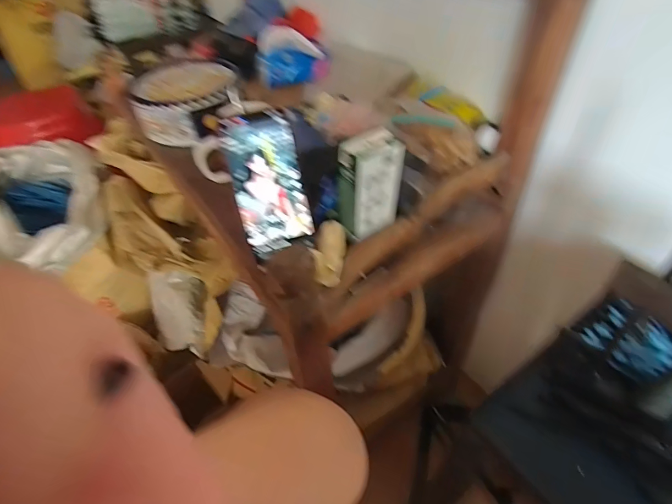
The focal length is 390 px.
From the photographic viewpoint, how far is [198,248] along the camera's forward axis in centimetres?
88.6

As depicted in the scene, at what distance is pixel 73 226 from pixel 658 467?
40.33 inches

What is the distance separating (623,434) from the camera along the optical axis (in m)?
0.355

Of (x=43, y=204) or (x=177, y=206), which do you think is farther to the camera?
(x=43, y=204)

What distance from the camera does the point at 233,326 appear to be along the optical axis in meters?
0.773

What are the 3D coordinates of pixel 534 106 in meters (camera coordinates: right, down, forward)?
(0.241, -0.176, 0.473)

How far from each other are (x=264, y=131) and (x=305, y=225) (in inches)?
4.34

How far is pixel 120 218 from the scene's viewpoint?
0.920 m

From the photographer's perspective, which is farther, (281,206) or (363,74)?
(363,74)

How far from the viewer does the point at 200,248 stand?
2.913 ft

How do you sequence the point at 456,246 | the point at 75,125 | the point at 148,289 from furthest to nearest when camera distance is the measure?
1. the point at 75,125
2. the point at 148,289
3. the point at 456,246

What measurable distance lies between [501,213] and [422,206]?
156 millimetres

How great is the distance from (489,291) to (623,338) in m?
0.383

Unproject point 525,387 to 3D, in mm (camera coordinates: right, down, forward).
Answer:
(185, 132, 380)

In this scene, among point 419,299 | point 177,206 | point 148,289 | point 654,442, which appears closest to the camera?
point 654,442

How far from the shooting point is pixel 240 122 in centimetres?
40.5

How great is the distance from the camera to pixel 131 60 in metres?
1.315

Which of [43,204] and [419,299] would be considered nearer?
[419,299]

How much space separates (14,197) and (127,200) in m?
0.365

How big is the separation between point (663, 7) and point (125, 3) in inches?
57.38

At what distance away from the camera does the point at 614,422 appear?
0.364 m

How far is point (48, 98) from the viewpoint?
1.484 m

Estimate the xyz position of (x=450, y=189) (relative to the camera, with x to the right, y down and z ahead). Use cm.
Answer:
(14.5, -7.9, 49.2)
